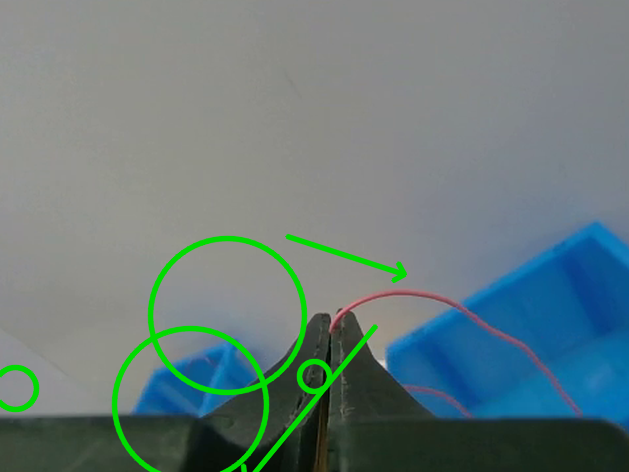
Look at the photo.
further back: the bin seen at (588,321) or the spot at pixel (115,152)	The spot at pixel (115,152)
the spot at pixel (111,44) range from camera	42.6 cm
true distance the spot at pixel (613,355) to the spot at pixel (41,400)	80.5 cm
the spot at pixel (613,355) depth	42.1 cm
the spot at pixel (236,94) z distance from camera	42.9 cm
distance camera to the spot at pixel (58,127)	50.1 cm
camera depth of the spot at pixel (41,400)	82.6 cm
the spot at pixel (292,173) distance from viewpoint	46.4 cm
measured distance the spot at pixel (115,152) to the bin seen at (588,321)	45.6 cm
